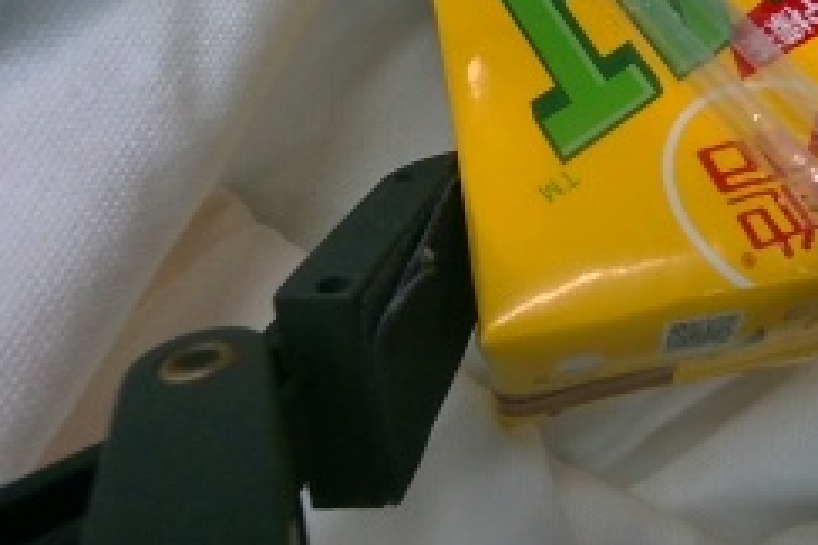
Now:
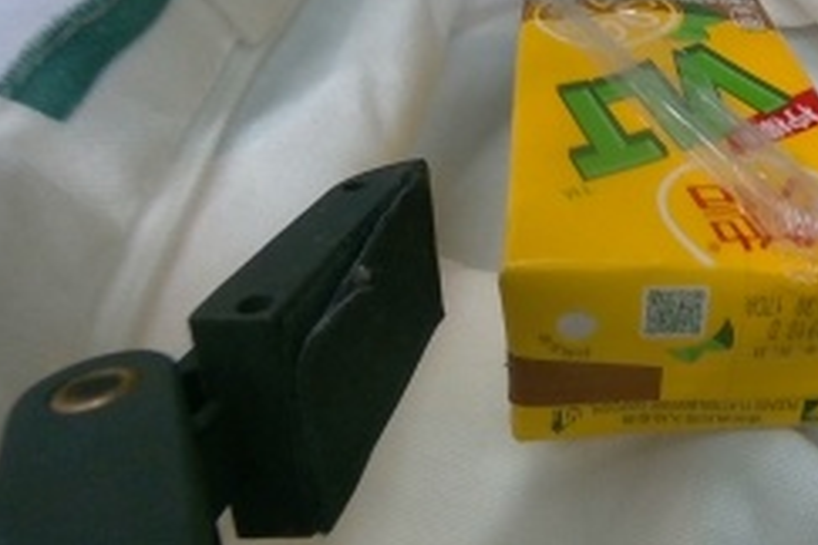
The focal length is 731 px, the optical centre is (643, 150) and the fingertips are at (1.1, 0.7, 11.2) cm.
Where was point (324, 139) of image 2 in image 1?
[89, 122]
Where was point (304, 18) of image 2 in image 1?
out of view
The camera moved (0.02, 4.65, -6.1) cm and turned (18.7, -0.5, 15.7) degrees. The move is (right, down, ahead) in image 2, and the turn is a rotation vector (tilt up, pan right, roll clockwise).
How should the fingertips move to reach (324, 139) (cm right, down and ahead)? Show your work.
Same point in image 1: (89, 122)
Lens distortion: small
Without the rotation = (89, 122) rotated by (-18.7, 0.5, -15.7) degrees = (104, 529)
Parallax in y = 529 - 139 = 390 px
Pixels from centre = 529 - 150 = 379 px
Depth = (focal length * move down - pixels from centre * move ahead) / parallax = (731 * 4.65 - 379 * (-6.1)) / 390 = (3399.15 - (-2311.9)) / 390 = 5711.05 / 390 = 14.6 cm
Right of the camera = (x - centre x) * depth / focal length = (324 - 643) * 14.6 / 731 = -6.4 cm
Down from the camera = (y - centre y) * depth / focal length = (139 - 150) * 14.6 / 731 = -0.2 cm
Offset = (right, down, depth) - fingertips = (-6.4, -0.2, 14.6) - (1.1, 0.7, 11.2) = (-7.5, -0.9, 3.4) cm
Is that point where the fingertips would close? no
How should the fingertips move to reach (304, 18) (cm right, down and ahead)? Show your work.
Same point in image 1: out of view, so can't triangulate
Estimated depth ~ 15.4 cm
Right of the camera = (x - centre x) * depth / focal length = (304 - 643) * 15.4 / 731 = -7.1 cm
Down from the camera = (y - centre y) * depth / focal length = (18 - 150) * 15.4 / 731 = -2.8 cm
Offset = (right, down, depth) - fingertips = (-7.1, -2.8, 15.4) - (1.1, 0.7, 11.2) = (-8.2, -3.5, 4.2) cm
Is that point where the fingertips would close? no
